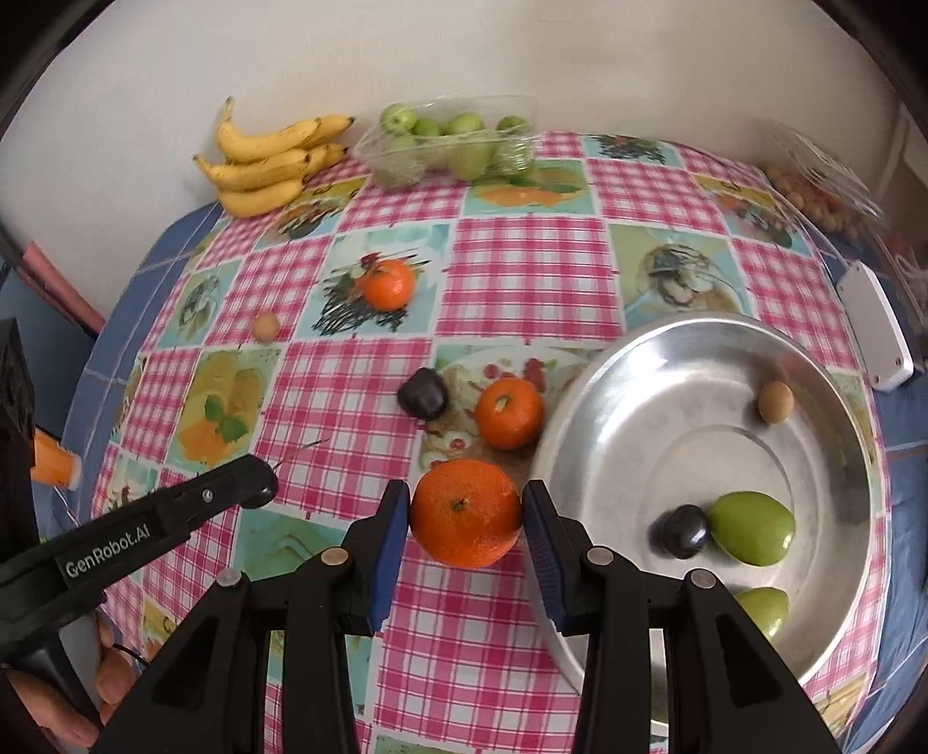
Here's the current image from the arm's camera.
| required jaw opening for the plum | 3 centimetres. |
